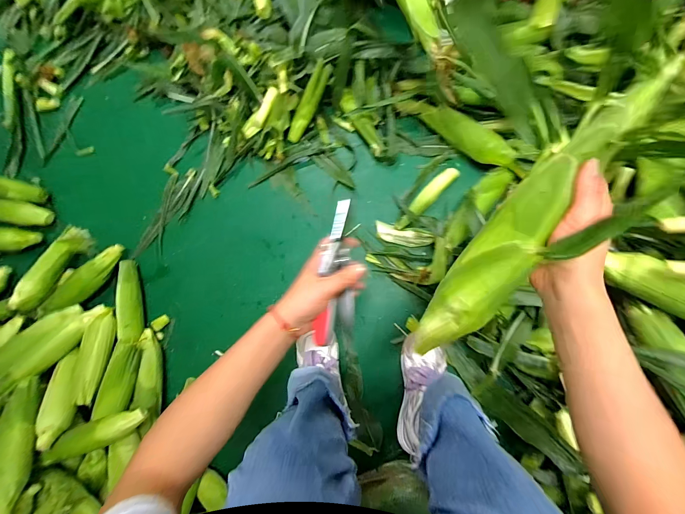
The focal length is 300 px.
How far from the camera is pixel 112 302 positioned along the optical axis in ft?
2.375

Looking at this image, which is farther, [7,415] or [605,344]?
[7,415]

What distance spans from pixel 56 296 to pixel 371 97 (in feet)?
2.935

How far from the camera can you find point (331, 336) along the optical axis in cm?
67.7

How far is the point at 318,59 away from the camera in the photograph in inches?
26.70

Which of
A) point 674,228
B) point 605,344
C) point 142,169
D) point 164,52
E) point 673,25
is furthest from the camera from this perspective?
point 142,169

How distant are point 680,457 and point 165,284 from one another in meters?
0.894

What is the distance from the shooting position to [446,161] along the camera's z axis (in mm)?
742

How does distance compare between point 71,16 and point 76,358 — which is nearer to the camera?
point 76,358

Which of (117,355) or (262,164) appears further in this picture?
(262,164)

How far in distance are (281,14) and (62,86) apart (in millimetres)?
701

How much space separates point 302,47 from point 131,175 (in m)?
0.744

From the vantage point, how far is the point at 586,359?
0.276m

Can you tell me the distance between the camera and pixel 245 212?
0.773 meters

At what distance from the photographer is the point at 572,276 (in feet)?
0.887

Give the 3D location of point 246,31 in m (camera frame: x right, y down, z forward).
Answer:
(-0.217, -0.508, 0.685)

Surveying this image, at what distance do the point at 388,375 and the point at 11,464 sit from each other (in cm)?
76.1

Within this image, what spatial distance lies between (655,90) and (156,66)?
101.4cm

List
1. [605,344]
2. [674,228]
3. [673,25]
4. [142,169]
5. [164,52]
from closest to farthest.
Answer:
[605,344] → [674,228] → [673,25] → [164,52] → [142,169]

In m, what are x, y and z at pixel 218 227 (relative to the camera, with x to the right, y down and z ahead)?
(-0.314, -0.075, 0.773)

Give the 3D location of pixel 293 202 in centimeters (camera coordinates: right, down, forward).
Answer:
(-12.0, -13.4, 75.1)

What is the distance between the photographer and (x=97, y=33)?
2.834ft

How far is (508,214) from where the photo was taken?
0.961ft
